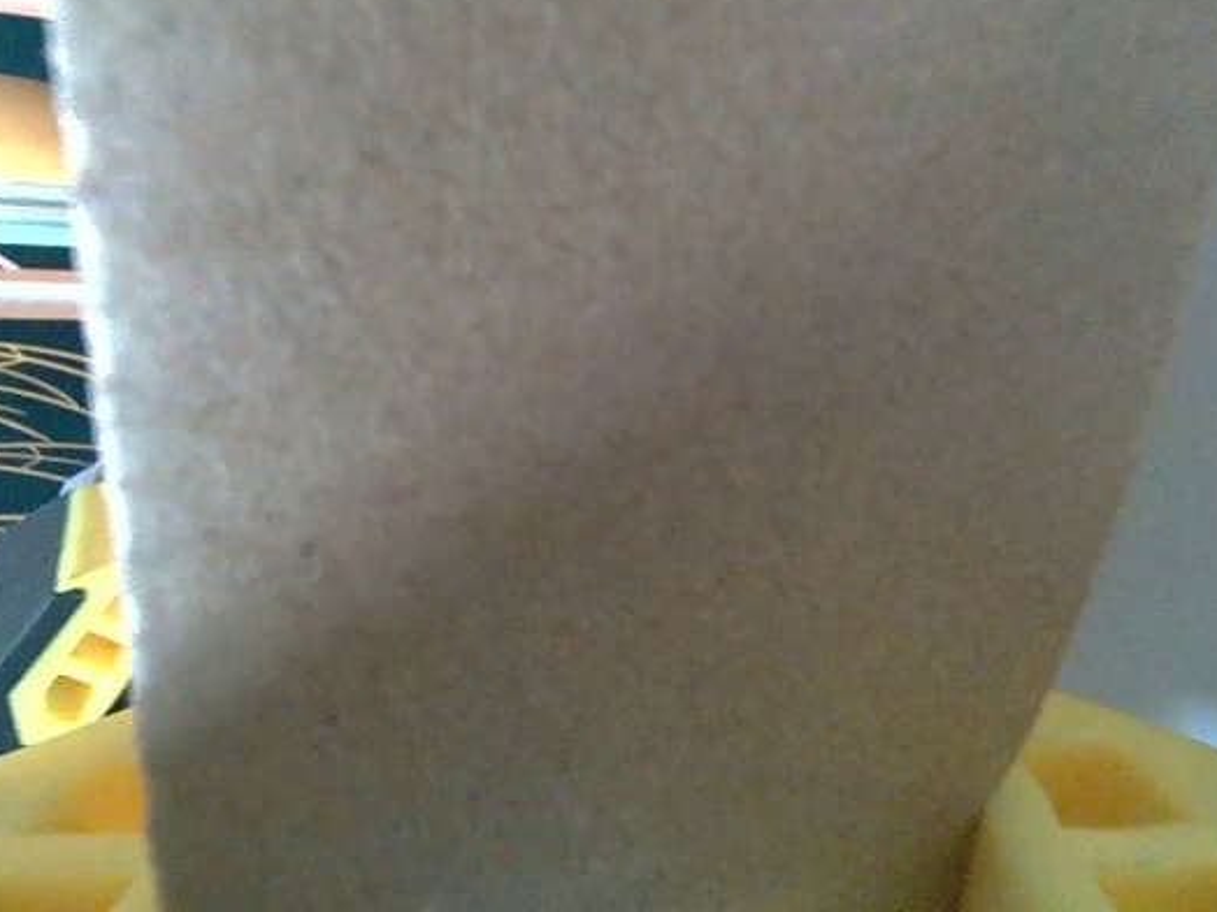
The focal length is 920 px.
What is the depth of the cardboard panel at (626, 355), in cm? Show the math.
True span ≈ 5.8 cm
Edge pixels: (98, 355), (1160, 355)
Span in pixels = 1160 - 98 = 1062 px
Distance from the camera = focal length · true span / span in pixels = 920 · 5.8 / 1062 = 5.0 cm
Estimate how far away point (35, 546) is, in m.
0.209
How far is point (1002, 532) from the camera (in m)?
0.056
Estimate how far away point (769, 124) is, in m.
0.045
